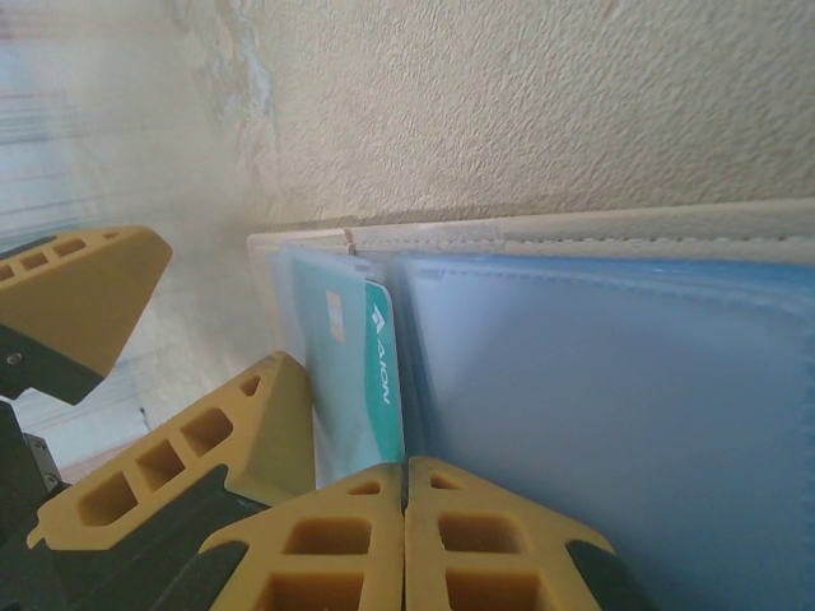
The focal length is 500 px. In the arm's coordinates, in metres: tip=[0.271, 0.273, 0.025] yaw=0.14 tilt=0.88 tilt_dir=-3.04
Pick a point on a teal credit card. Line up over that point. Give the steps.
Teal credit card: at (338, 312)
Going straight down, the gripper lands at: (449, 458)
Error right in the image: about -0.033 m
Error up in the image: about 0.021 m
Image right, in the arm's axes = (cos(yaw), sin(yaw)) = (cos(0.14), sin(0.14)) = (0.990, 0.140)
Image up, in the arm's axes = (-sin(yaw), cos(yaw)) = (-0.140, 0.990)
Move = error right * image right + error up * image up = -0.033 * (0.990, 0.140) + 0.021 * (-0.140, 0.990) = (-0.036, 0.016) m
Goal = tip + move = (0.271, 0.273) + (-0.036, 0.016) = (0.235, 0.289) m
Distance to move = sqrt((-0.036)^2 + 0.016^2) = 0.039 m
Already lined up (within 0.02 m)? 0.039 >= 0.02, so no
